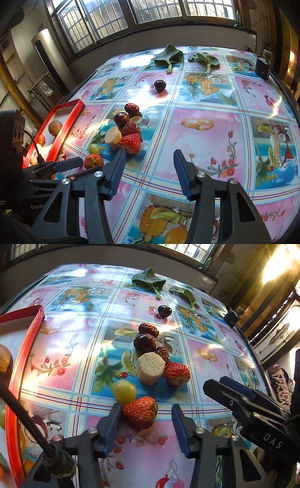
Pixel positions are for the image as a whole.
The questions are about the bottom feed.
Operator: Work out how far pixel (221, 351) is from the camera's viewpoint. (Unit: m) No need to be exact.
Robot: Around 0.25 meters
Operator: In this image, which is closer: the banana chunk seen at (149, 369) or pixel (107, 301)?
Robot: The banana chunk seen at (149, 369)
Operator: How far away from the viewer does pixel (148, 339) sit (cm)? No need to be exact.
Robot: Around 16 centimeters
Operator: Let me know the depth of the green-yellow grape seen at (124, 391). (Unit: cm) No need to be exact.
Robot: Around 12 centimeters
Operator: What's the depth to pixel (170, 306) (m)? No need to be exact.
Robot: Around 0.29 meters
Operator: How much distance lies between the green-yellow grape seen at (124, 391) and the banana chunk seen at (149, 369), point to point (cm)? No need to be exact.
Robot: Around 4 centimeters
